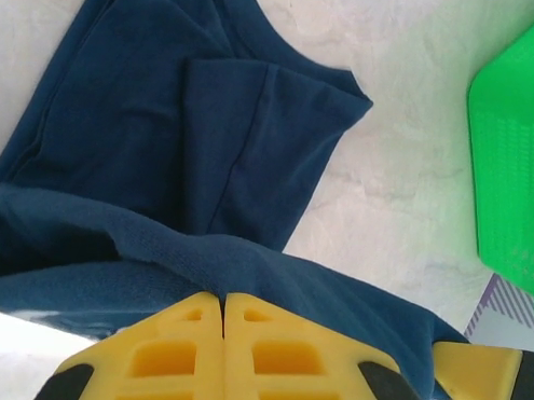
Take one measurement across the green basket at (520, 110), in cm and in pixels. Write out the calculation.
Physical size ≈ 30.6 cm
Edges: (519, 38), (519, 286)
Apparent size = 286 - 38 = 248 px
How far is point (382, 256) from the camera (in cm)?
45.5
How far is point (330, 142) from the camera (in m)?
0.354
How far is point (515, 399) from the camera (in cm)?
18.0
